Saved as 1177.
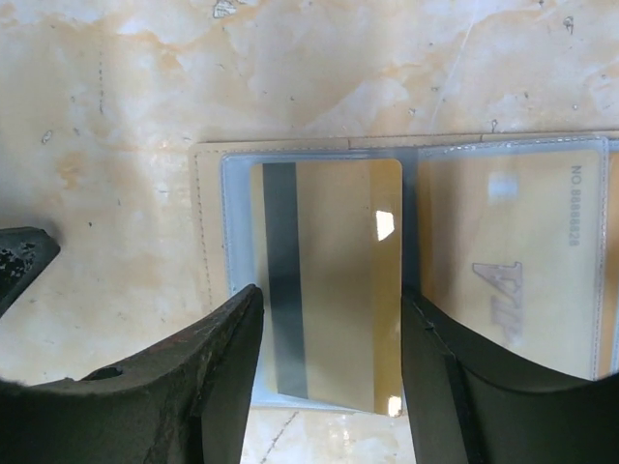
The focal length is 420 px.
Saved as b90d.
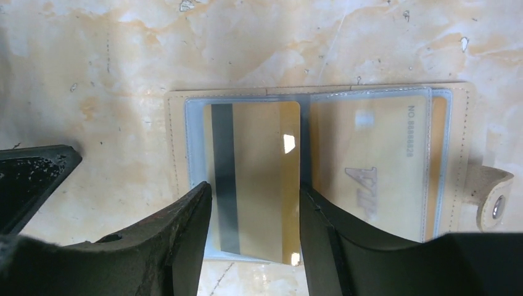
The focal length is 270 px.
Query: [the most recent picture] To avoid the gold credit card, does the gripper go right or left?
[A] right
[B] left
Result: B
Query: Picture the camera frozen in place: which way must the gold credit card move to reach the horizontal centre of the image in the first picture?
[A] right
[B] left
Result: B
